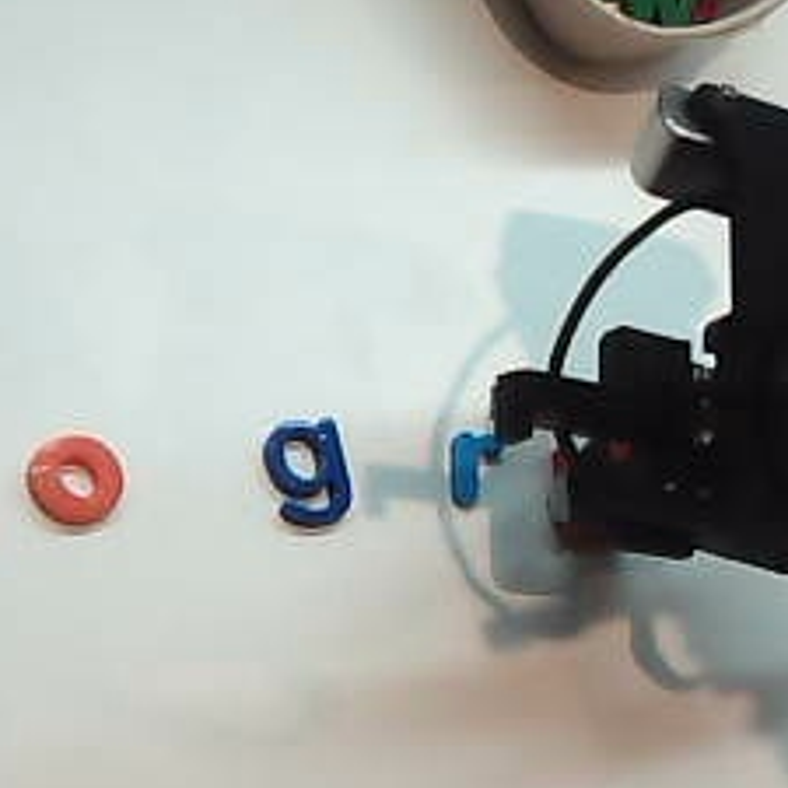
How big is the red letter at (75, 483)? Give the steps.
Actual size ≈ 2.6 cm
Edges: (75, 436), (75, 527)
Apparent size = 527 − 436 = 91 px
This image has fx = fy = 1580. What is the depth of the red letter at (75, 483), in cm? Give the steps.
Distance = focal length × actual size ÷ apparent size = 1580 × 2.6 ÷ 91 = 45.1 cm
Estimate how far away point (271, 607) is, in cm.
44.8
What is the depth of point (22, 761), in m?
0.404
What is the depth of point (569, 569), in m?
0.495
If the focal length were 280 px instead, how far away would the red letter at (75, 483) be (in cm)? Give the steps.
Distance = focal length × actual size ÷ apparent size = 280 × 2.6 ÷ 91 = 8.0 cm
